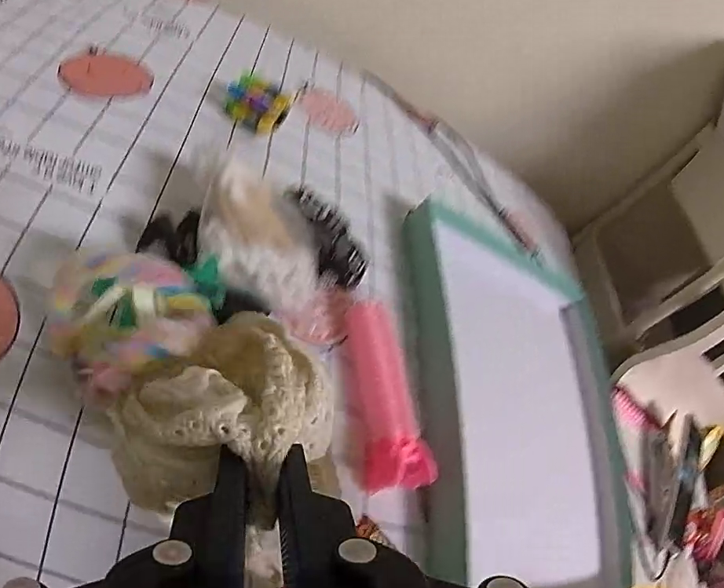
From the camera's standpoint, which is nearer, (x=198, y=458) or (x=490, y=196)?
(x=198, y=458)

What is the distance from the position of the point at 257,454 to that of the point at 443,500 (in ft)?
0.56

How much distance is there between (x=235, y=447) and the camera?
0.11m

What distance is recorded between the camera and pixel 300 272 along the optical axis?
0.24 meters

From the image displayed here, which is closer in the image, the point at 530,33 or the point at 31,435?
the point at 31,435

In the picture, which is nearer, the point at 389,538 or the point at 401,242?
the point at 389,538

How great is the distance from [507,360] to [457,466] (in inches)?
5.79

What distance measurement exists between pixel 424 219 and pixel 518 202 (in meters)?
0.28

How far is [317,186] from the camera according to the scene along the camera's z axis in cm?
34.5

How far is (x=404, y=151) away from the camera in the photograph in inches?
18.12

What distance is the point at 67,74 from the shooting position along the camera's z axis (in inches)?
10.32

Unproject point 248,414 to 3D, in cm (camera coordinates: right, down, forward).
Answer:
(-2.8, 3.0, 11.5)

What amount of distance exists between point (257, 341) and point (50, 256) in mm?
137

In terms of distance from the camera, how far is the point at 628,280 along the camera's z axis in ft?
2.52

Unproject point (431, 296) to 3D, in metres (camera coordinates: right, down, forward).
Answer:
(0.047, 0.001, 0.322)

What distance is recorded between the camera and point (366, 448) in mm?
248

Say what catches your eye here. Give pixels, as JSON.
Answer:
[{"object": "pastel braided ring", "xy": [123, 322]}, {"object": "cream lace scrunchie", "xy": [225, 408]}]

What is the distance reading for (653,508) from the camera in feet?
1.54
